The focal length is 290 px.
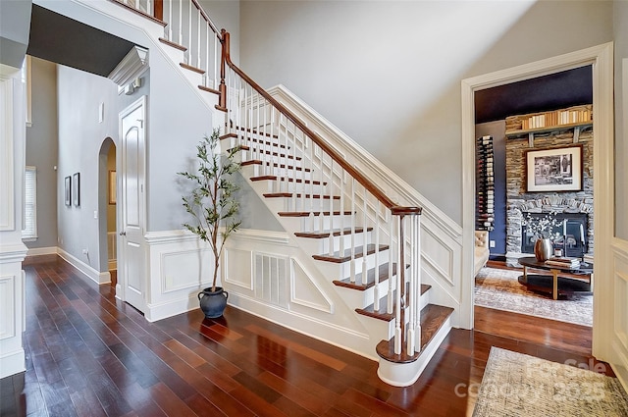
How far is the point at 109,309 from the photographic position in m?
3.26

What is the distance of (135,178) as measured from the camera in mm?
3234

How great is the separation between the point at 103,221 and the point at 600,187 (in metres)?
5.79

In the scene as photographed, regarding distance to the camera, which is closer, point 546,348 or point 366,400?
point 366,400

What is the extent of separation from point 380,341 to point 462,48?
2.74 m

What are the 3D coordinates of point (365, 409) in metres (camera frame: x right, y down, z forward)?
(0.29, 1.15, 1.66)

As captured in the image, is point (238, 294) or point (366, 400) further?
point (238, 294)

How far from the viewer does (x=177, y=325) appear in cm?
285

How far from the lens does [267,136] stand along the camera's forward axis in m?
3.97

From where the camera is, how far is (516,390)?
181 cm

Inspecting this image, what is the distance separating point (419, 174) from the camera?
2990mm

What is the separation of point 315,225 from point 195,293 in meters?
1.67

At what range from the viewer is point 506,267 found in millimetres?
5512

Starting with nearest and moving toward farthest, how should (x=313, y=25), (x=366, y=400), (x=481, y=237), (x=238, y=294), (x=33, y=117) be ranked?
1. (x=366, y=400)
2. (x=238, y=294)
3. (x=313, y=25)
4. (x=481, y=237)
5. (x=33, y=117)

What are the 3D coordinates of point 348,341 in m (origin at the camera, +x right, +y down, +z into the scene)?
(0.28, 1.09, 2.36)

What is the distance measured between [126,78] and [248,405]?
360 centimetres

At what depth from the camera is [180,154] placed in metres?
3.17

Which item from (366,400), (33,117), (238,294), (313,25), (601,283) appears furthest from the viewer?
(33,117)

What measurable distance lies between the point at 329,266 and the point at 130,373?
1603mm

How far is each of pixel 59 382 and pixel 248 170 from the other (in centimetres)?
222

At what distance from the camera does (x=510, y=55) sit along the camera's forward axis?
8.28 feet

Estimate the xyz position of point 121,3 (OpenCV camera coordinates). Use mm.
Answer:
(-1815, -1930, 2725)

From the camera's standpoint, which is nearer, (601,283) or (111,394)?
(111,394)
